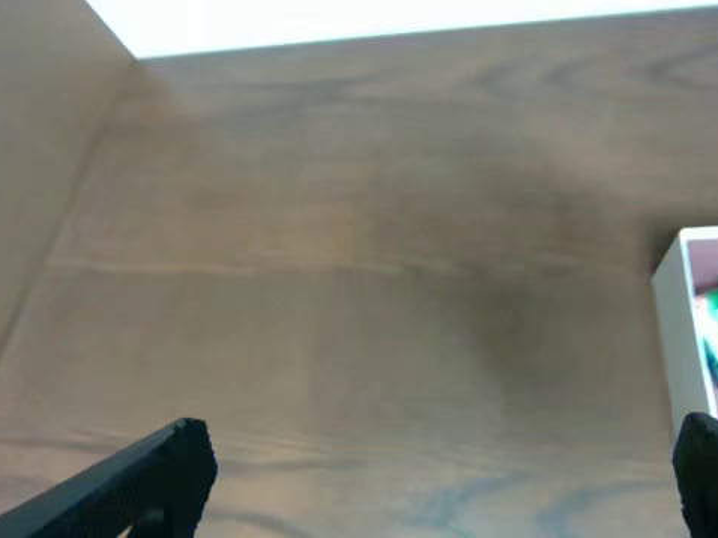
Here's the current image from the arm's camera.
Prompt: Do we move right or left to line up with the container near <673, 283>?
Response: right

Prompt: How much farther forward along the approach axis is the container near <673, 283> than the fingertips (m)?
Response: around 0.271 m

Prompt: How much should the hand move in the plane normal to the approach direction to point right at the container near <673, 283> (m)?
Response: right 0.192 m / down 0.108 m

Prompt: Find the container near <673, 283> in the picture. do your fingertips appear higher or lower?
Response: lower

